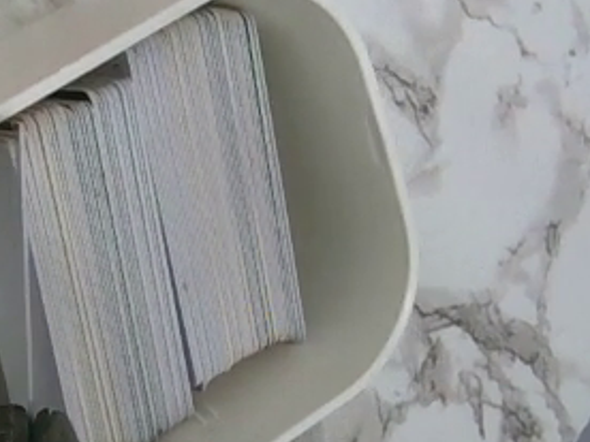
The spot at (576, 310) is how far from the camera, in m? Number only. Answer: 0.412
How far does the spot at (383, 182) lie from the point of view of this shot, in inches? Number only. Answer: 9.0
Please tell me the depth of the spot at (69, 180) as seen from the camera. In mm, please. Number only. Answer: 199
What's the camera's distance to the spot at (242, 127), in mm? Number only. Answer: 224
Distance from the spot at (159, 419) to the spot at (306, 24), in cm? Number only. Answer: 9.8
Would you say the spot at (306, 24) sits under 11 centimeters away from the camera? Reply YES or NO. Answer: NO
